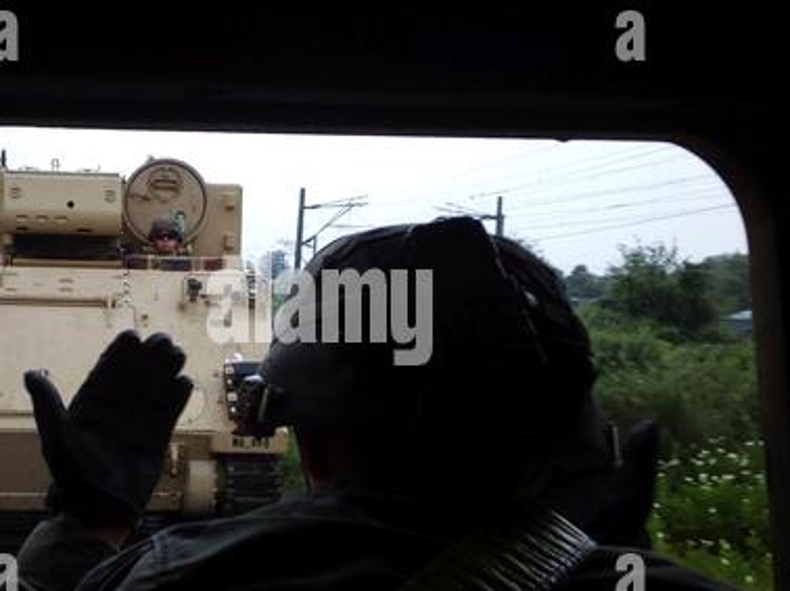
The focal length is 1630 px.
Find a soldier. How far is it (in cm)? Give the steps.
Position in the image: (379, 470)
Opposite edges: (53, 495), (655, 452)
Size in pixels = √((655 − 53)² + (495 − 452)²) = 604 px
Actual size ≈ 49.3 cm
Distance from the camera = focal length × actual size ÷ size in pixels = 1630 × 49.3 ÷ 604 = 133.0 cm
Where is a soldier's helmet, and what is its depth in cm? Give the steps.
Position in the image: (469, 343)
Opposite edges: (264, 360), (586, 331)
Size in pixels = √((586 − 264)² + (360 − 331)²) = 323 px
Actual size ≈ 26.6 cm
Distance from the camera = focal length × actual size ÷ size in pixels = 1630 × 26.6 ÷ 323 = 134.2 cm
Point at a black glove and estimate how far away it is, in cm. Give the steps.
Position in the image: (111, 429)
Opposite edges: (74, 514), (155, 335)
Size in pixels = √((155 − 74)² + (514 − 335)²) = 196 px
Actual size ≈ 18.7 cm
Distance from the camera = focal length × actual size ÷ size in pixels = 1630 × 18.7 ÷ 196 = 155.5 cm
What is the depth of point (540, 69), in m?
1.561
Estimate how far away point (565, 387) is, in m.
1.355
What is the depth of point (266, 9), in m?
1.528
